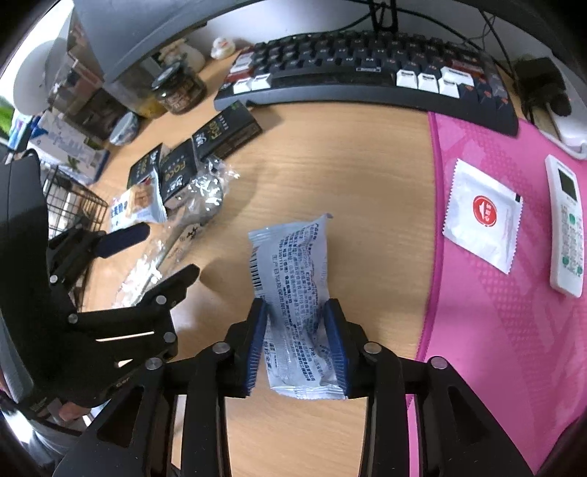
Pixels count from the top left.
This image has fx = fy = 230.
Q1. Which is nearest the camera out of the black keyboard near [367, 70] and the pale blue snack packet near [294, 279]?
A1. pale blue snack packet

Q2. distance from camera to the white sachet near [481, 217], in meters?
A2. 0.108

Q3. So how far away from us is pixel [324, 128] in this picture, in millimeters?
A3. 169

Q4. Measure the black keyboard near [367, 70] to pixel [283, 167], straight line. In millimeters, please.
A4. 113

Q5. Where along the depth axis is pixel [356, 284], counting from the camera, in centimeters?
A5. 13.4

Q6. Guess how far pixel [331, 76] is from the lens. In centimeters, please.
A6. 15.4

